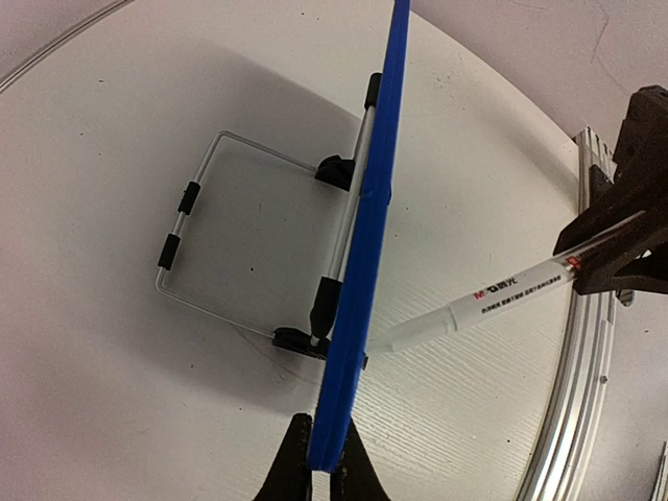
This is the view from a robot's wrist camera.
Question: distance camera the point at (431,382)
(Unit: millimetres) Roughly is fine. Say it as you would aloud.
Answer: two hundred eighty-nine millimetres

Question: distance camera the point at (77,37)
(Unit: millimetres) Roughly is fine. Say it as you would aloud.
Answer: three hundred thirteen millimetres

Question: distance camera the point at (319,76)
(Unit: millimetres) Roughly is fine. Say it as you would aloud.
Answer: three hundred eighty-five millimetres

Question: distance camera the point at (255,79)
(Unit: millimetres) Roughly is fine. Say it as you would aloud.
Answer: three hundred fifty-five millimetres

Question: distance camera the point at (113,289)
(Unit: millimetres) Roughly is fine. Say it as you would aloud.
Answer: two hundred forty millimetres

